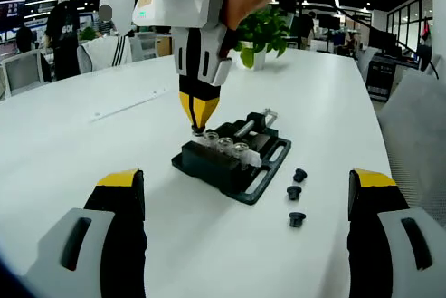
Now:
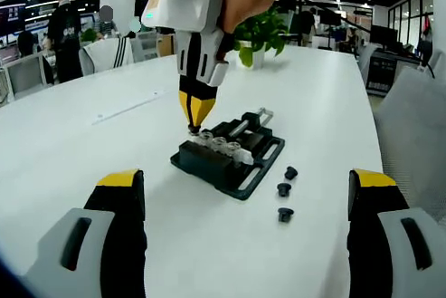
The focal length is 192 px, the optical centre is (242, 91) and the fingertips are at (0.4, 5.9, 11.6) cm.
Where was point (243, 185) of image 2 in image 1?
[251, 188]
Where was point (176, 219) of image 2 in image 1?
[179, 224]
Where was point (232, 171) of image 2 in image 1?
[239, 174]
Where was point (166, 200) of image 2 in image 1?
[168, 202]
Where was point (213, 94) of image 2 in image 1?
[216, 94]
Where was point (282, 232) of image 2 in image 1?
[292, 237]
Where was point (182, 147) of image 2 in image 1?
[185, 147]
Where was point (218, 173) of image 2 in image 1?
[224, 175]
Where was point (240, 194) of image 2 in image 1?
[247, 198]
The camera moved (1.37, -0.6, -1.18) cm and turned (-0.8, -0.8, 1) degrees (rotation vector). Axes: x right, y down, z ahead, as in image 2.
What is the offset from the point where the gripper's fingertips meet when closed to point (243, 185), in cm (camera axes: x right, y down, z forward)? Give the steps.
In image 1: (251, 188)
Lens distortion: large, but it mostly cancels out here
With the camera's turn undone = (251, 188) rotated by (0.8, 0.8, -1) degrees = (255, 185)
Parallax in x = 255 − 243 = 12 px
Pixels from centre = 255 − 242 = 13 px
Depth = (focal length × move right − pixels from centre × move ahead) / parallax = (192 × 1.37 − 13 × (-1.18)) / 12 = (263.04 − (-15.34)) / 12 = 278.38 / 12 = 23.2 cm
Right of the camera ≈ 0.1 cm
Down from the camera ≈ 12.3 cm
Offset = (right, down, depth) − fingertips = (0.1, 12.3, 23.2) − (0.4, 5.9, 11.6) = (-0.3, 6.4, 11.6) cm
If I closed now, would that point be between the fingertips? no
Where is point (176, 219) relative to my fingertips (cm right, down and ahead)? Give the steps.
In image 1: (179, 224)
Lens distortion: too large to triangulate
Estimated depth ≈ 17.8 cm
Right of the camera ≈ -7.7 cm
Down from the camera ≈ 15.0 cm
Offset = (right, down, depth) − fingertips = (-7.7, 15.0, 17.8) − (0.4, 5.9, 11.6) = (-8.1, 9.1, 6.2) cm
If I closed now, would that point be between the fingertips? no
